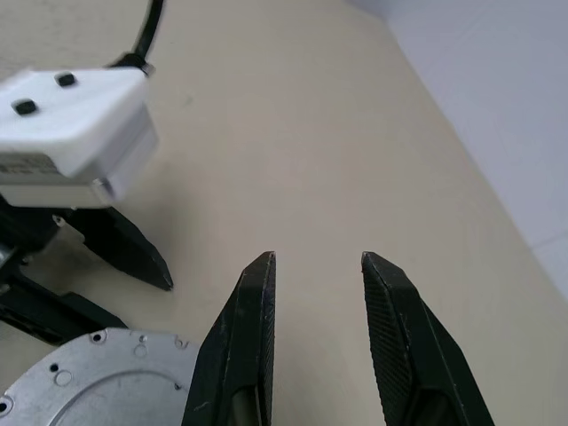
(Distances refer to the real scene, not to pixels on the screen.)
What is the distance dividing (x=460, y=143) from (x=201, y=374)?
0.612 m

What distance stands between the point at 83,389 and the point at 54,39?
0.257 m

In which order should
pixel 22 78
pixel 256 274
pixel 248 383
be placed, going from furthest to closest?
1. pixel 22 78
2. pixel 256 274
3. pixel 248 383

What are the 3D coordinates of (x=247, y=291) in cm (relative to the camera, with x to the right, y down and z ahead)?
(-0.7, 1.7, 7.7)

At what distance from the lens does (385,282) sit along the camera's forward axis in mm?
80

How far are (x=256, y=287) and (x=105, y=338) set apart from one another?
9.4cm

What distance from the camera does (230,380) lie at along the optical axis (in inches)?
2.41

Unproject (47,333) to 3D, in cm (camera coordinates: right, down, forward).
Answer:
(-9.6, 5.0, 14.3)

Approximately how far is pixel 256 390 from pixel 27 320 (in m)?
0.122

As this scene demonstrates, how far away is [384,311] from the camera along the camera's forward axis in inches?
3.05

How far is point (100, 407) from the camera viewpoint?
0.124m

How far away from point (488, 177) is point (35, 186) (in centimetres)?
56.4

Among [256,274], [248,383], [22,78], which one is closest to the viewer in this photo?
[248,383]

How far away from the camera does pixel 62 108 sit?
103mm

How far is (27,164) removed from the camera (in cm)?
9.7

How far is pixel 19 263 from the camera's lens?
0.132m

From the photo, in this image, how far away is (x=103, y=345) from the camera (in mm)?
136

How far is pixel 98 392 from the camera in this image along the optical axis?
0.126m

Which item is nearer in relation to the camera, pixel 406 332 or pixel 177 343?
pixel 406 332

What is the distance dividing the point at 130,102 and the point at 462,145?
0.576 meters

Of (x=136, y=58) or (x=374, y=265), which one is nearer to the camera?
(x=374, y=265)

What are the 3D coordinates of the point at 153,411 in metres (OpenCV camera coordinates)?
(-0.048, 0.075, 0.132)

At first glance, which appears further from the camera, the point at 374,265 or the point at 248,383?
the point at 374,265
